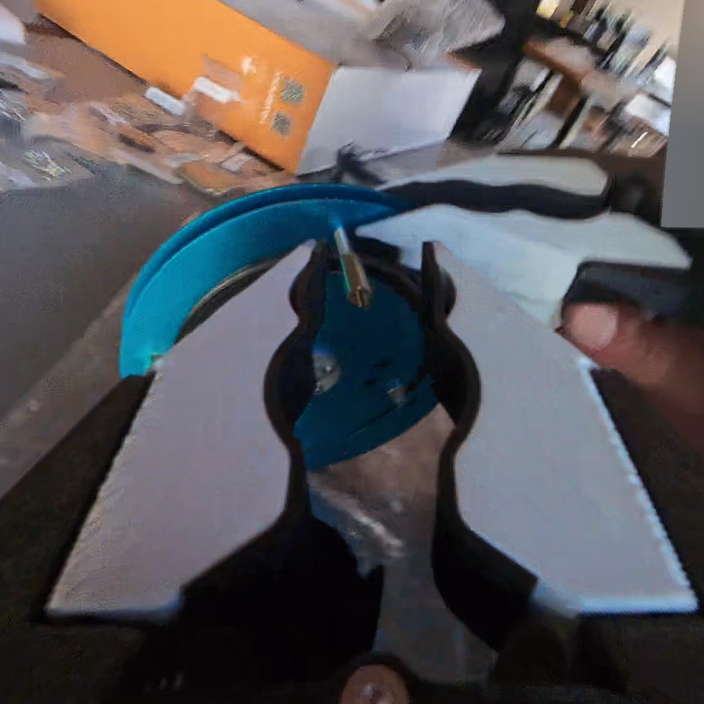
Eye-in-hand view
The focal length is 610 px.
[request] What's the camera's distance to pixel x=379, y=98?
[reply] roughly 19.2 inches
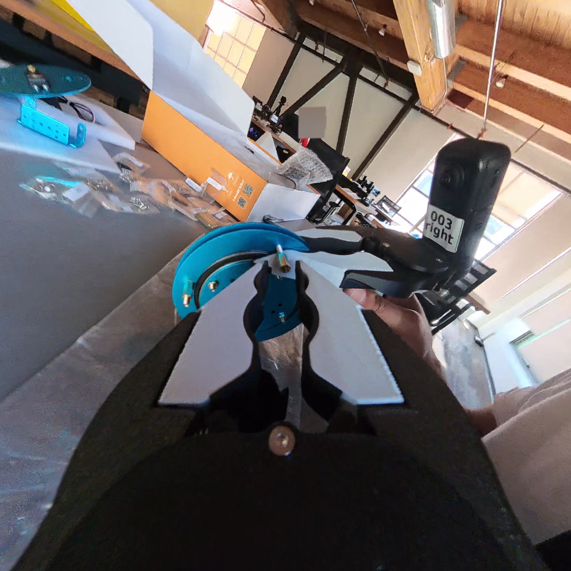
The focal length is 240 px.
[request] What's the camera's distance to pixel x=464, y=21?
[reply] roughly 135.9 inches
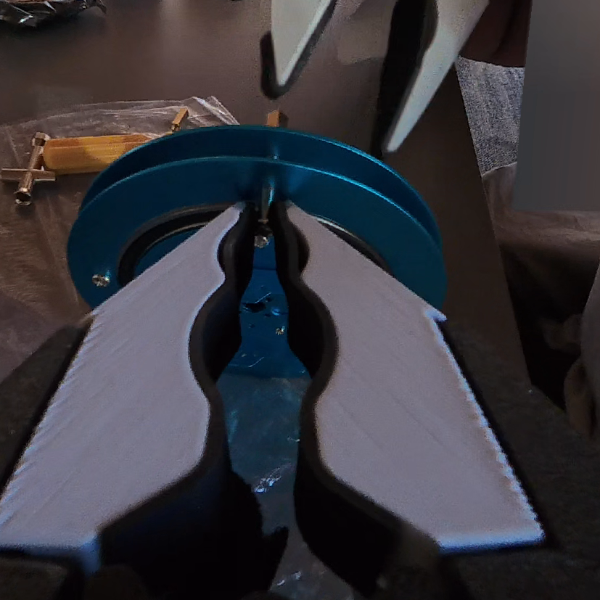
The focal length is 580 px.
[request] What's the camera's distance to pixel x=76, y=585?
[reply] roughly 2.4 inches
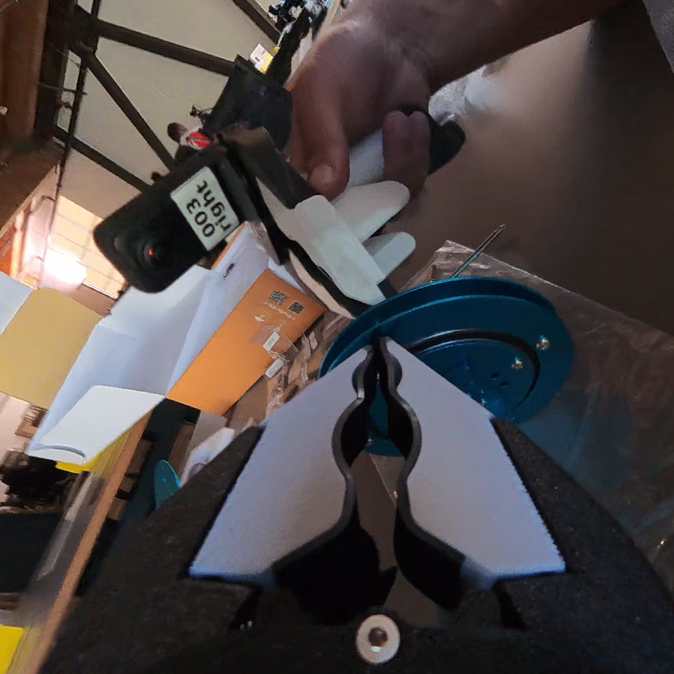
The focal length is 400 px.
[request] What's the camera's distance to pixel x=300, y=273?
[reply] roughly 9.3 inches
